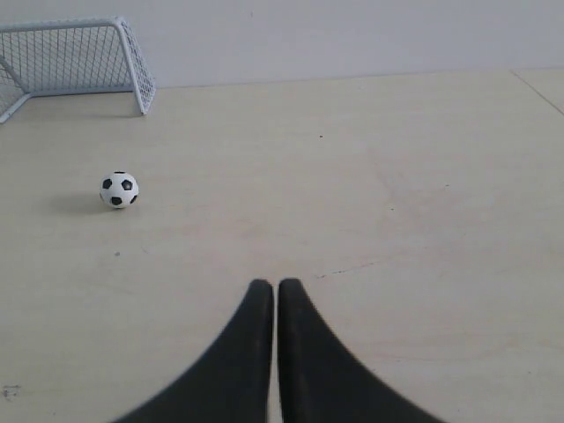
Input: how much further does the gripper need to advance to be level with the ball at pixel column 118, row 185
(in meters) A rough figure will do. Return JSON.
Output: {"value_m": 0.29}
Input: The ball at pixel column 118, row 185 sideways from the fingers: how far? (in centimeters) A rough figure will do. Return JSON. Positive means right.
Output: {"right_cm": -15}
